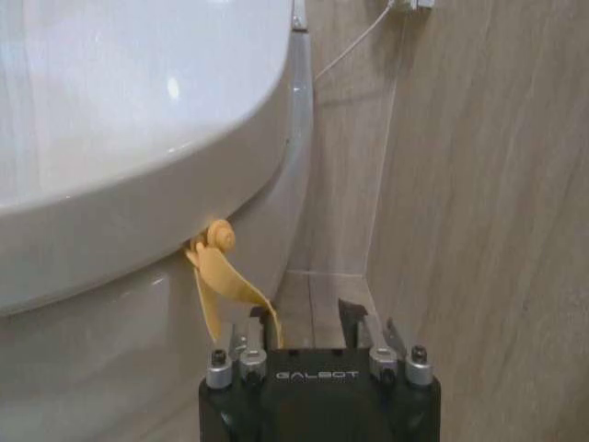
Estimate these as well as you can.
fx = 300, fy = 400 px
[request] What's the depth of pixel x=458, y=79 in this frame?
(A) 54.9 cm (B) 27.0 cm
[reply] A
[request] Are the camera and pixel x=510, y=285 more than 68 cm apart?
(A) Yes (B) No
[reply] B
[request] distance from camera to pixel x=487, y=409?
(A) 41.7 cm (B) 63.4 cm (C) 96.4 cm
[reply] A
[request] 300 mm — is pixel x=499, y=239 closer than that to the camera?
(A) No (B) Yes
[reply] A
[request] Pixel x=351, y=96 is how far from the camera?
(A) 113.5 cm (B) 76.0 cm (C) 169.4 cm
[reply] B
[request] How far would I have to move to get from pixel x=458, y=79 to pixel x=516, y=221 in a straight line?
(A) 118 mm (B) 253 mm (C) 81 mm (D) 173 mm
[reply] B
